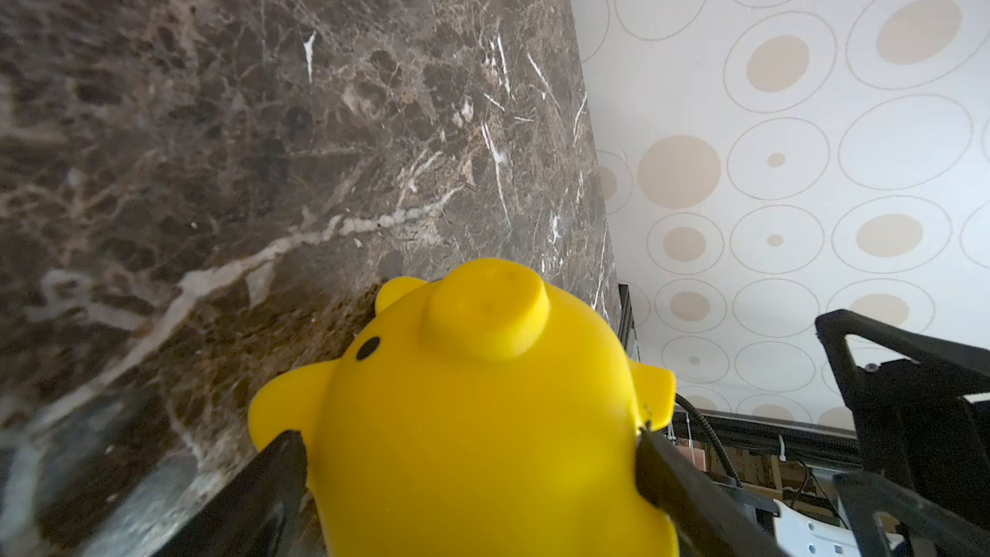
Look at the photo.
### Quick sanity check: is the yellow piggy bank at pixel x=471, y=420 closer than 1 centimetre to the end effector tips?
No

